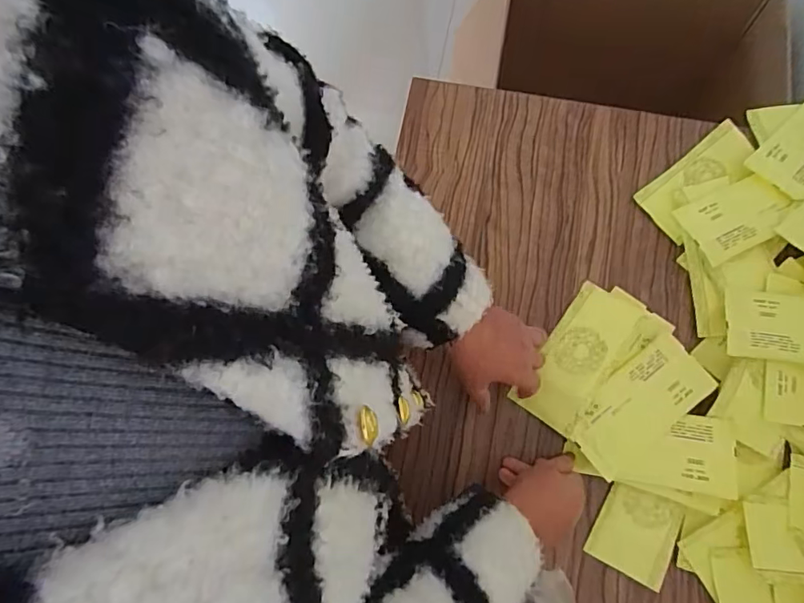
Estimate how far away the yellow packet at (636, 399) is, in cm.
58.2
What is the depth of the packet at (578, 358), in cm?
60.3
